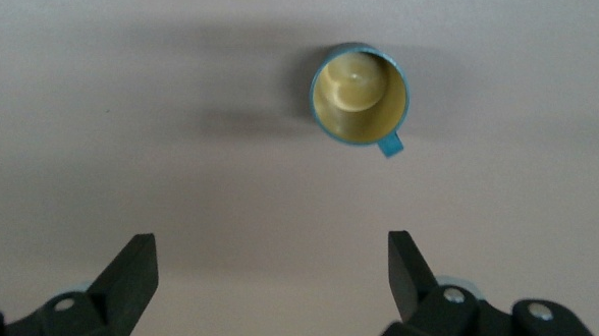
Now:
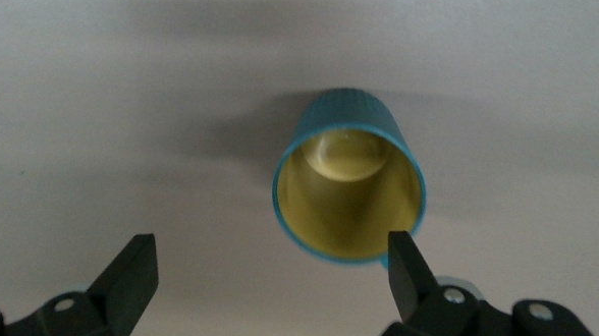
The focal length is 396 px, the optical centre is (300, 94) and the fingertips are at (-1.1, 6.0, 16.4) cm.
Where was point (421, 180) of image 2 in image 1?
[407, 94]
